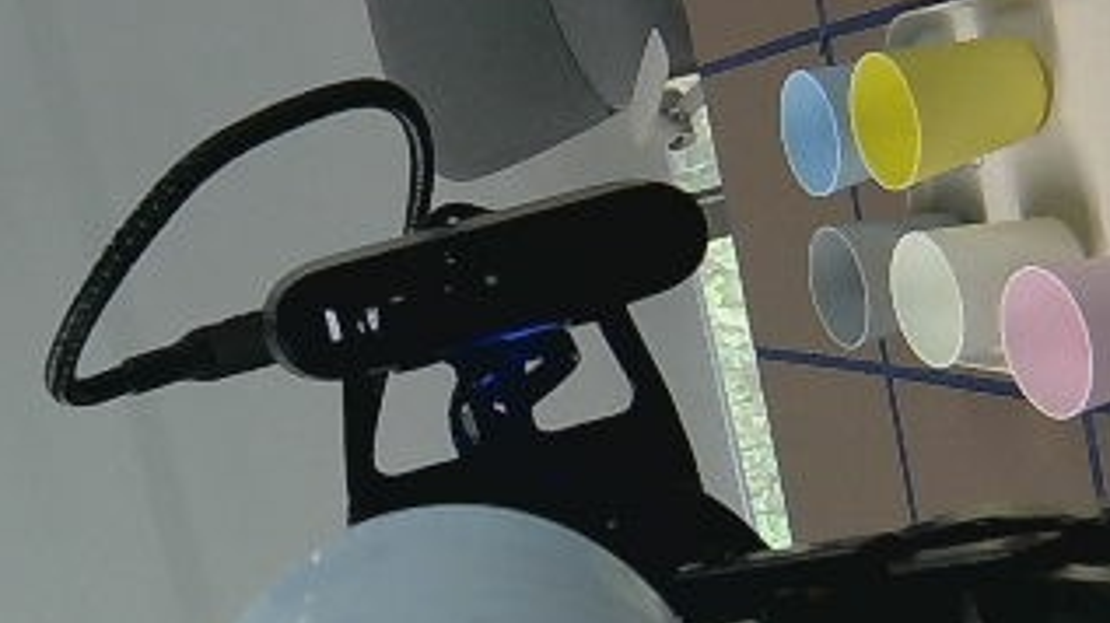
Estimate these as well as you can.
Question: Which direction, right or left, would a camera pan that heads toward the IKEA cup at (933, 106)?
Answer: right

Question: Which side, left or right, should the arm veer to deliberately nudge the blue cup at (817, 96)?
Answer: right

